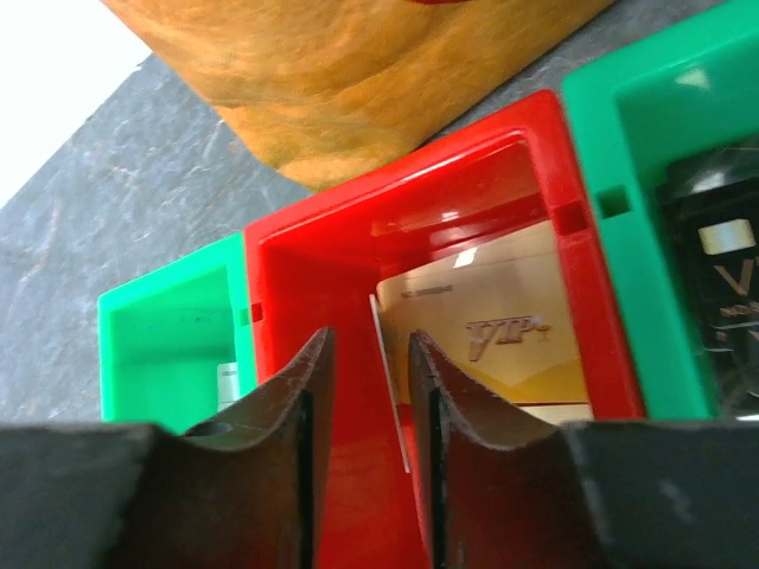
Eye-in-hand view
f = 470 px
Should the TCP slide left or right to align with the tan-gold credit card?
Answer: Right.
